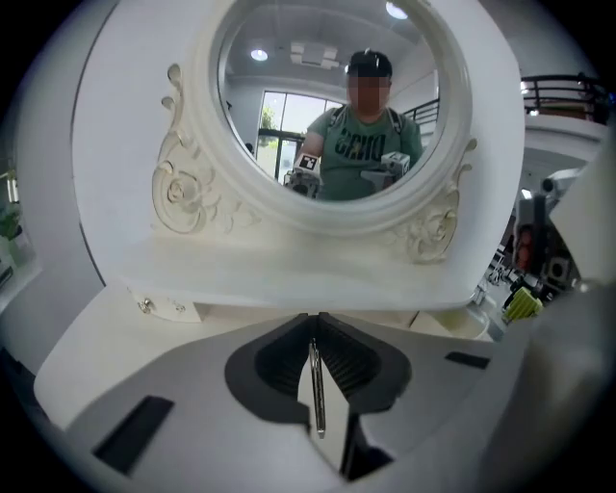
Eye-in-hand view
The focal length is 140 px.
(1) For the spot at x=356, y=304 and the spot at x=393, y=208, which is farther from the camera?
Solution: The spot at x=393, y=208
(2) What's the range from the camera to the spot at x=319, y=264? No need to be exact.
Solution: ~27 cm
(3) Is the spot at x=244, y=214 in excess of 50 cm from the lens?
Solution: No
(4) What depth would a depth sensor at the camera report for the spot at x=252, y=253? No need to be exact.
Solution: ~26 cm
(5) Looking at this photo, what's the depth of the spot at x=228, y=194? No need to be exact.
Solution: ~22 cm
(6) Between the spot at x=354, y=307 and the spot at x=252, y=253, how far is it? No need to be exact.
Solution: ~20 cm
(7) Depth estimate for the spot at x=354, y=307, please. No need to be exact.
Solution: ~19 cm
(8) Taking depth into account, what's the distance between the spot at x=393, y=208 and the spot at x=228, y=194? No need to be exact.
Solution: ~28 cm
